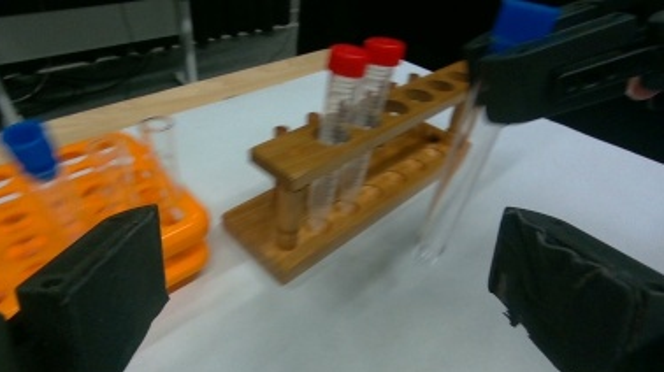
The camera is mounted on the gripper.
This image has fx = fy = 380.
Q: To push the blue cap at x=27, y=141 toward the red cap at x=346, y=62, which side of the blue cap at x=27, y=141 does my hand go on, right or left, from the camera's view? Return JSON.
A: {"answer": "left"}
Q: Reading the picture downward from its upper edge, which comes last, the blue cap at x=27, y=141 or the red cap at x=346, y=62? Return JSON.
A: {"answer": "the blue cap"}
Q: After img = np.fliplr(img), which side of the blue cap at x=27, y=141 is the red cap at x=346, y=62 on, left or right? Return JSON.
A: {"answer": "left"}
